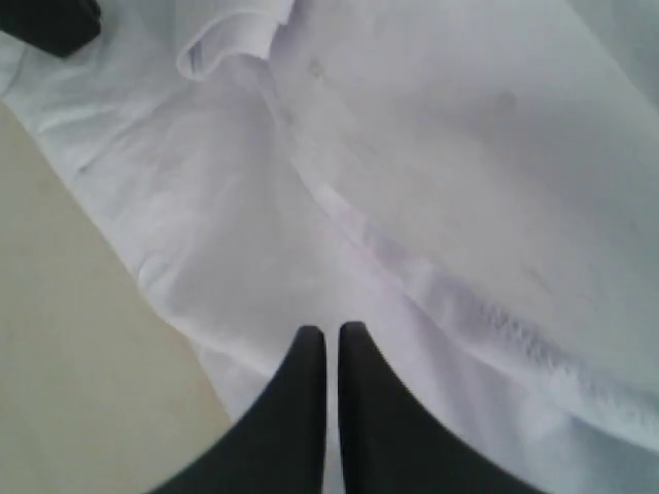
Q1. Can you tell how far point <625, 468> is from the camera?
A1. The depth is 5.9 in.

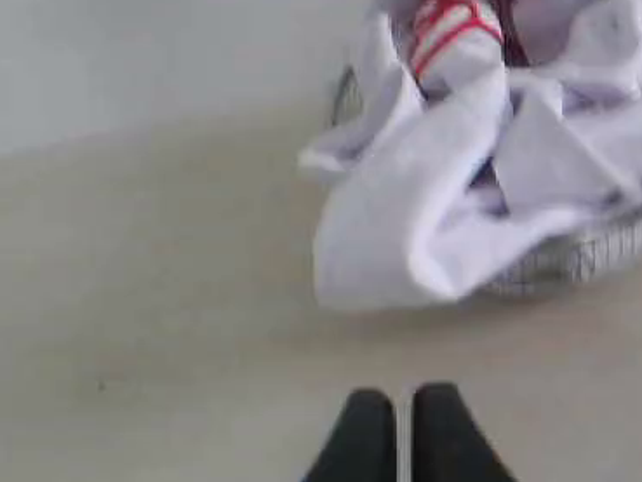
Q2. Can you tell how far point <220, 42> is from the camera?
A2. The depth is 26.3 in.

